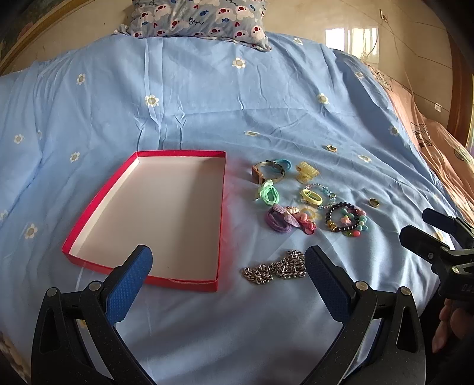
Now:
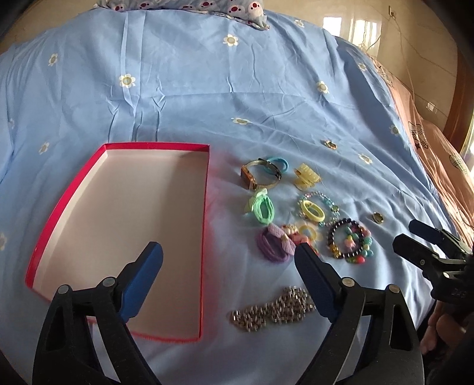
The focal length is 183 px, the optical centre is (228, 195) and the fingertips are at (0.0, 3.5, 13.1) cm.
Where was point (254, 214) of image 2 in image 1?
[262, 198]
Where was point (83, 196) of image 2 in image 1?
[116, 194]
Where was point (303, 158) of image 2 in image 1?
[305, 159]
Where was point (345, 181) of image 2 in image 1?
[342, 174]
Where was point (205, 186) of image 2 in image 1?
[223, 182]
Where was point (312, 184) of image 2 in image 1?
[310, 176]
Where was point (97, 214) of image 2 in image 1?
[131, 205]
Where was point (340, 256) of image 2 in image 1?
[336, 229]
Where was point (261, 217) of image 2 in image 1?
[267, 200]
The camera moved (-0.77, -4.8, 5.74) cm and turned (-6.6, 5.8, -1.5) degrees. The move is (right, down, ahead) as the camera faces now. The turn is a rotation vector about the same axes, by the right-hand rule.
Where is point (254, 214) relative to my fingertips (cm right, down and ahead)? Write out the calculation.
In image 1: (262, 198)
Lens distortion: small
With the camera's turn undone = (262, 198) rotated by (6.6, -5.8, 1.5) degrees = (243, 178)
Disparity in y = 178 − 214 = -36 px
Pixels from centre = 178 − 195 = -17 px
Depth = (focal length × move down − pixels from centre × move ahead) ÷ disparity = (183 × (-4.8) − (-17) × 5.74) ÷ (-36) = (-878.4 − (-97.58)) ÷ (-36) = -780.82 ÷ (-36) = 21.7 cm
Right of the camera = (x − centre x) × depth ÷ focal length = (254 − 228) × 21.7 ÷ 183 = 3.1 cm
Down from the camera = (y − centre y) × depth ÷ focal length = (214 − 195) × 21.7 ÷ 183 = 2.3 cm
From the fingertips = (right, down, depth) − fingertips = (3.1, 2.3, 21.7) − (0.0, 3.5, 13.1) = (3.1, -1.2, 8.6) cm
If I closed now, would that point be between the fingertips? no
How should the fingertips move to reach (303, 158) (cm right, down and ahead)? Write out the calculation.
In image 1: (305, 159)
Lens distortion: small
With the camera's turn undone = (305, 159) rotated by (6.6, -5.8, 1.5) degrees = (287, 140)
Disparity in y = 140 − 158 = -18 px
Pixels from centre = 140 − 195 = -55 px
Depth = (focal length × move down − pixels from centre × move ahead) ÷ disparity = (183 × (-4.8) − (-55) × 5.74) ÷ (-18) = (-878.4 − (-315.7)) ÷ (-18) = -562.7 ÷ (-18) = 31.3 cm
Right of the camera ≈ 13.7 cm
Down from the camera ≈ -6.7 cm
From the fingertips = (right, down, depth) − fingertips = (13.7, -6.7, 31.3) − (0.0, 3.5, 13.1) = (13.7, -10.2, 18.2) cm
If I closed now, would that point be between the fingertips? no
